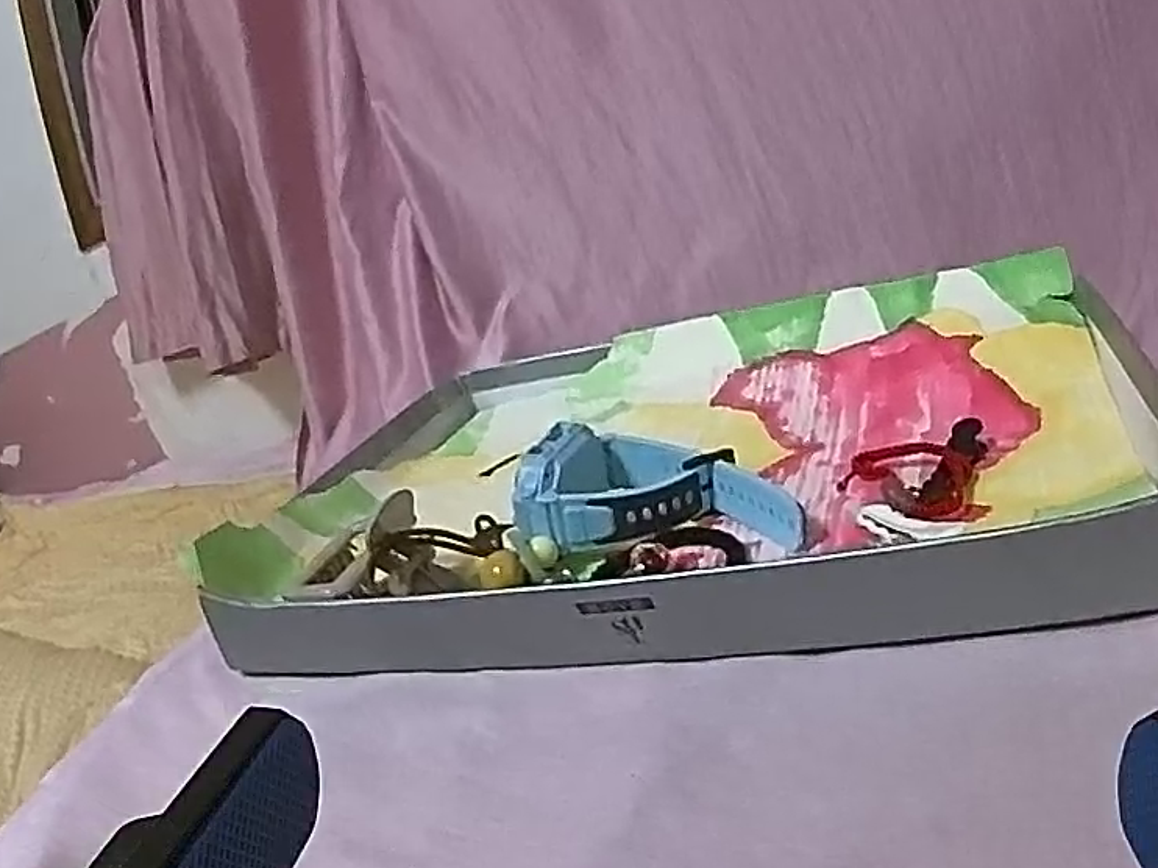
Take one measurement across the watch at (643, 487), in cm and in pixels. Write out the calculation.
Real size ≈ 9.5 cm
Opposite edges: (514, 487), (781, 487)
Apparent size = 781 - 514 = 267 px
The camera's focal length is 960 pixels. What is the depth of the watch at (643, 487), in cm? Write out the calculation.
Distance = focal length × real size / apparent size = 960 × 9.5 / 267 = 34.2 cm
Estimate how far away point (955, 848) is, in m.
0.192
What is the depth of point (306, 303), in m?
1.149
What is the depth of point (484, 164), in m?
1.074
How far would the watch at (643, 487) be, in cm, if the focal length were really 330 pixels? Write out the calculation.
Distance = focal length × real size / apparent size = 330 × 9.5 / 267 = 11.7 cm
